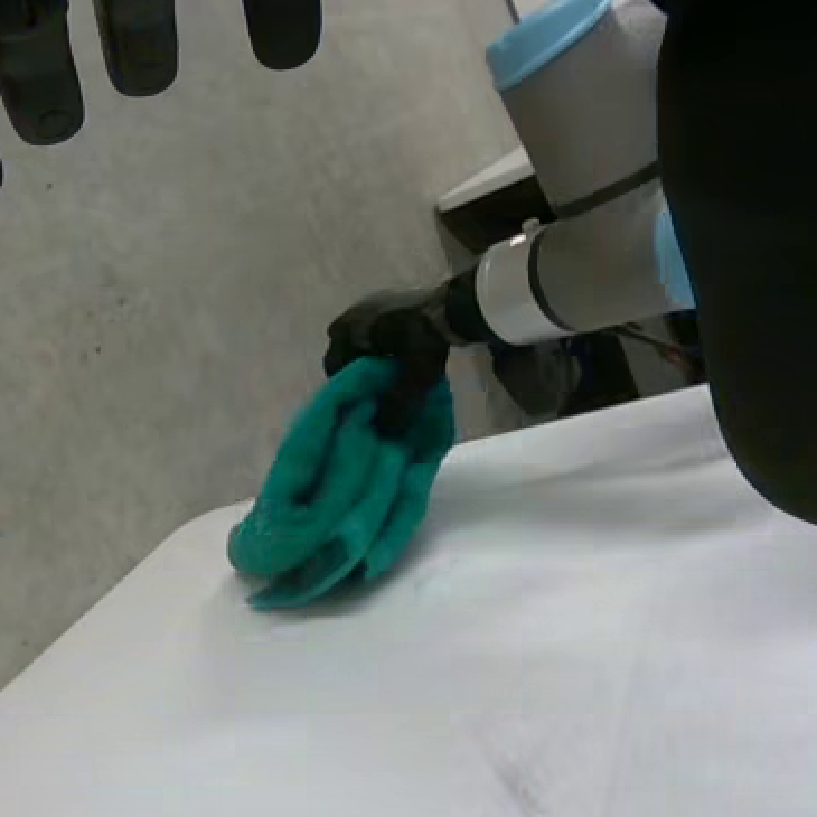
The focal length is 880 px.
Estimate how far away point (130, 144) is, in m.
1.053
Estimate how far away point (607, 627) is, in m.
0.441
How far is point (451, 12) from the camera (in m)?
2.131
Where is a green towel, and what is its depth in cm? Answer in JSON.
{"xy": [339, 509], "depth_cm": 57.7}
